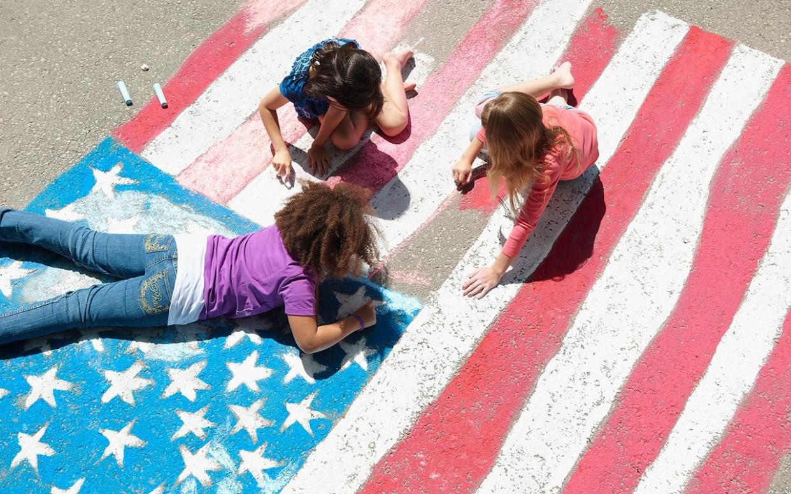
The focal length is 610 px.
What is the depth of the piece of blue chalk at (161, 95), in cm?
391.2
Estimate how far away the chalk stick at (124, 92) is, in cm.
391.6
